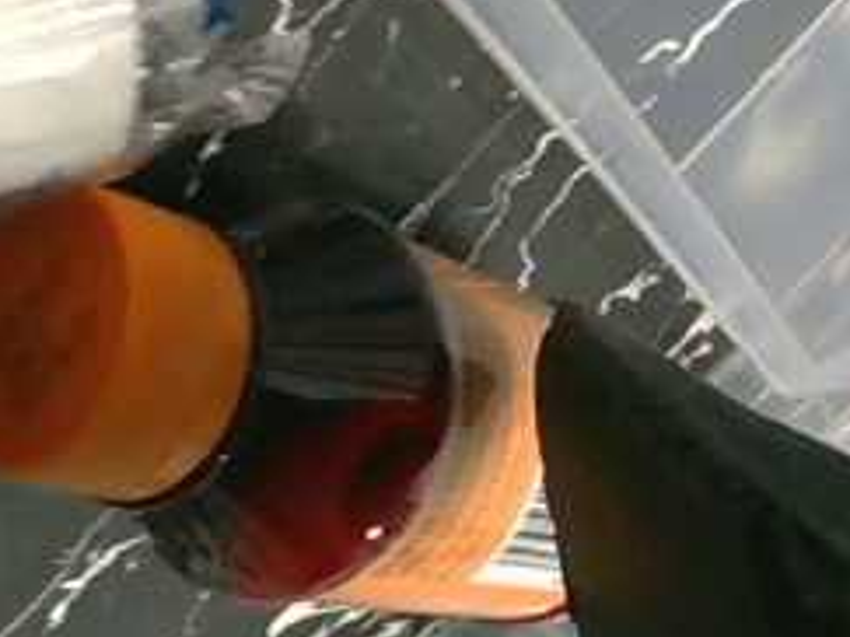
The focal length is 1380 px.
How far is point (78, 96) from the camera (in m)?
0.108
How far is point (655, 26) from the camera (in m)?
0.193
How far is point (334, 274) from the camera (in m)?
0.141
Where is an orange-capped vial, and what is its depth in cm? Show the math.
Pixel: (292, 390)
Edge pixels: (239, 591), (269, 222)
Size in pixels = √((269 - 239)² + (591 - 222)²) = 370 px
Actual size ≈ 3.8 cm
Depth = focal length · actual size / size in pixels = 1380 · 3.8 / 370 = 14.2 cm
